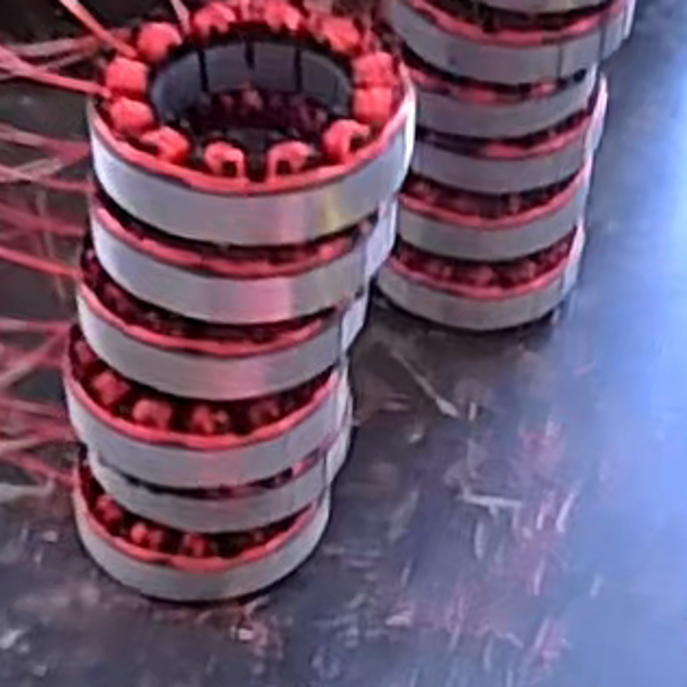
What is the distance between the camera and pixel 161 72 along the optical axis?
41.4 cm

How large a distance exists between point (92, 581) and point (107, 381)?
0.321 feet

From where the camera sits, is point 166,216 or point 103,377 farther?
point 103,377

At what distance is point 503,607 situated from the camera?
0.502 m

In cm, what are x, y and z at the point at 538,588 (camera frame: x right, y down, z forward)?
(6.8, 8.5, 50.8)

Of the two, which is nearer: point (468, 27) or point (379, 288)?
point (468, 27)

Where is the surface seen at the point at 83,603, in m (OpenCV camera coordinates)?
(-0.089, 0.089, 0.504)

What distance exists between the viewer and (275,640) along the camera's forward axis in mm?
493

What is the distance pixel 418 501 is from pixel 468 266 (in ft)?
0.333

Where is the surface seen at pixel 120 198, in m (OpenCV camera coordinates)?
(-0.060, -0.039, 0.394)

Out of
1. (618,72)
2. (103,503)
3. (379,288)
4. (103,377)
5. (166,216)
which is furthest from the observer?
(618,72)

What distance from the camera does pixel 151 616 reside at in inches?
19.65

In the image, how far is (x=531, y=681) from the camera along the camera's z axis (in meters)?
0.482

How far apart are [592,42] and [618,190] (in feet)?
0.556

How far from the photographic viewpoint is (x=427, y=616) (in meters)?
0.500

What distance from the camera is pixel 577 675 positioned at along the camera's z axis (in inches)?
19.06

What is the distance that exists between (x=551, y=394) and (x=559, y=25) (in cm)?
15.2

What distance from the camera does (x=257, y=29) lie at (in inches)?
16.68

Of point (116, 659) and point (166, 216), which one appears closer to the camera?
point (166, 216)

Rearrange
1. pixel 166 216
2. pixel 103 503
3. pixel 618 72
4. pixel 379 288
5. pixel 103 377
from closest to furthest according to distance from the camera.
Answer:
pixel 166 216 → pixel 103 377 → pixel 103 503 → pixel 379 288 → pixel 618 72

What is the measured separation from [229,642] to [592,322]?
0.209 metres

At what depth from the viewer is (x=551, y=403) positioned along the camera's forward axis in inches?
22.41

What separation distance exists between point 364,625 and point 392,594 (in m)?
0.016
